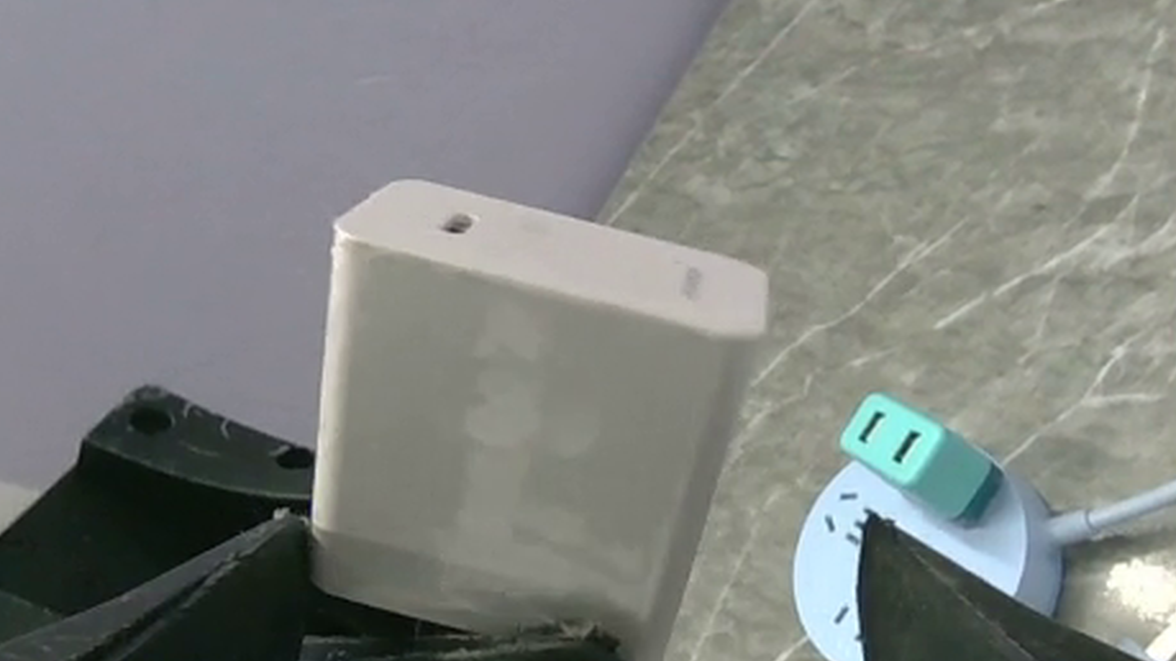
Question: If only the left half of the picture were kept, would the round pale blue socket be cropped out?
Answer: yes

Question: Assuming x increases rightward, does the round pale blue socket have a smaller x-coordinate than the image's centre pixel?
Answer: no

